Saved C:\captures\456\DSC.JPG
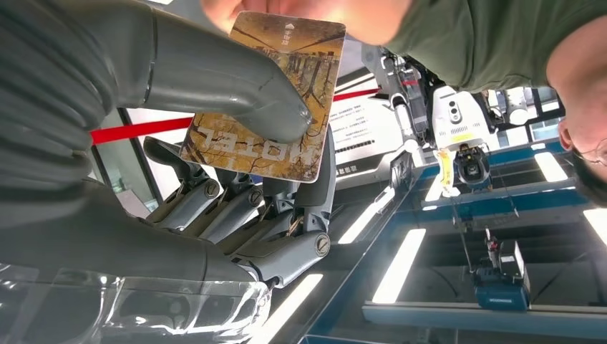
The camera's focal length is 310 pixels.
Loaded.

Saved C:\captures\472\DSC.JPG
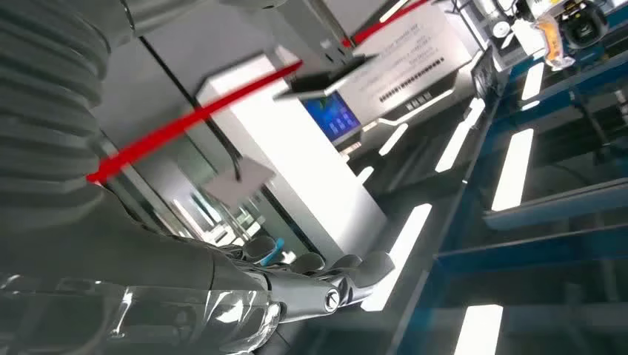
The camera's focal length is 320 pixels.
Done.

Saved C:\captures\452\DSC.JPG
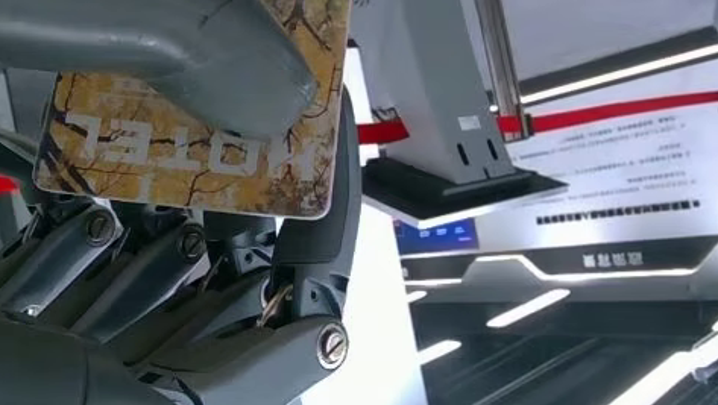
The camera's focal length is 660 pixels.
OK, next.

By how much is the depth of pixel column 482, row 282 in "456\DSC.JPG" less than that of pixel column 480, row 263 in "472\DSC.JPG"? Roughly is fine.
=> 38 centimeters
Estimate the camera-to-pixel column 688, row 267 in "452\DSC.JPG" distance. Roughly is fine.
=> 614 centimeters
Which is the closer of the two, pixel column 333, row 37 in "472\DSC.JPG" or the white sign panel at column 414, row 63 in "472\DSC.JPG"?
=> Pixel column 333, row 37 in "472\DSC.JPG"
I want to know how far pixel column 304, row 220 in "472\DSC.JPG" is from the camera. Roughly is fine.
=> 367 centimeters
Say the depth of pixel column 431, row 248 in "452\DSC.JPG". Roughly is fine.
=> 712 centimeters
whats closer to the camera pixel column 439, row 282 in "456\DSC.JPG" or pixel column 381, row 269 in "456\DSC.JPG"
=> Pixel column 439, row 282 in "456\DSC.JPG"
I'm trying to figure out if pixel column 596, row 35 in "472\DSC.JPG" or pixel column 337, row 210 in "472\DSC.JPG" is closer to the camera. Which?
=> Pixel column 596, row 35 in "472\DSC.JPG"
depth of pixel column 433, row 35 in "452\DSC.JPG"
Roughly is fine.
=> 141 centimeters
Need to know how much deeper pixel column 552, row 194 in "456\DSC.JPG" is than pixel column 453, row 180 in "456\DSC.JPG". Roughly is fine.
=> 119 centimeters
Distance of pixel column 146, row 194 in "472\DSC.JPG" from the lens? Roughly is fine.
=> 301 centimeters
